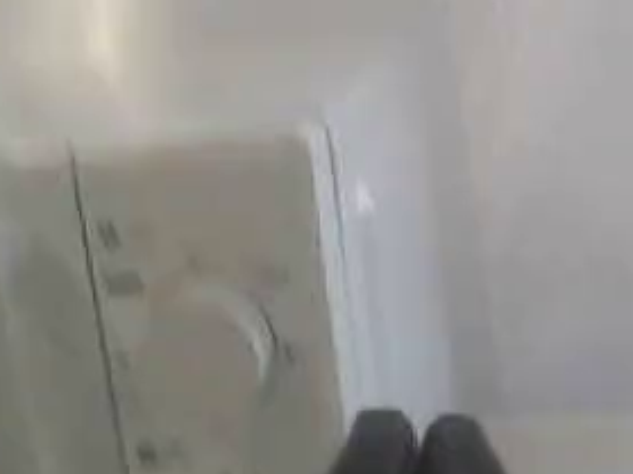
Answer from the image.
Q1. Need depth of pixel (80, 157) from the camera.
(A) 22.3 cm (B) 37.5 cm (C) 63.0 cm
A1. B

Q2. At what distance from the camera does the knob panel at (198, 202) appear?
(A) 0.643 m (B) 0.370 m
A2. B

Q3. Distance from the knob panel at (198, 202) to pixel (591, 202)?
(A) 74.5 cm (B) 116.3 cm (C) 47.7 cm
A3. C

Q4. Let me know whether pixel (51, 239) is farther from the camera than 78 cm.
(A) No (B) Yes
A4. A

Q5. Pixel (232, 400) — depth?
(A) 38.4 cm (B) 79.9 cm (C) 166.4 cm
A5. A

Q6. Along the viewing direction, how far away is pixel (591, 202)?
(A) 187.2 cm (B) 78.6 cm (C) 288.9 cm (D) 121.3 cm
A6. B

